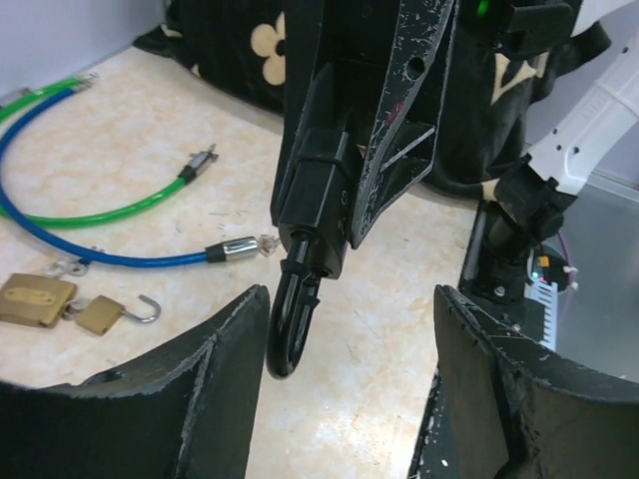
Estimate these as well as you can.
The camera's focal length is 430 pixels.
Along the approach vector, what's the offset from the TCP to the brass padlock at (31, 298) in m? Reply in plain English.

0.153 metres.

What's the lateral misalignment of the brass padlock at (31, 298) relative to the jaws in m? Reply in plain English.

Roughly 0.328 metres left for the brass padlock at (31, 298).

